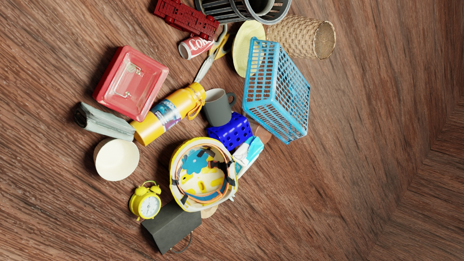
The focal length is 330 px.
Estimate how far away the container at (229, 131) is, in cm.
107.4
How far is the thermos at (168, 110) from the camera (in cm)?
94.2
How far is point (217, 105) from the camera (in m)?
1.006
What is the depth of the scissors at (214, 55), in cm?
102.7
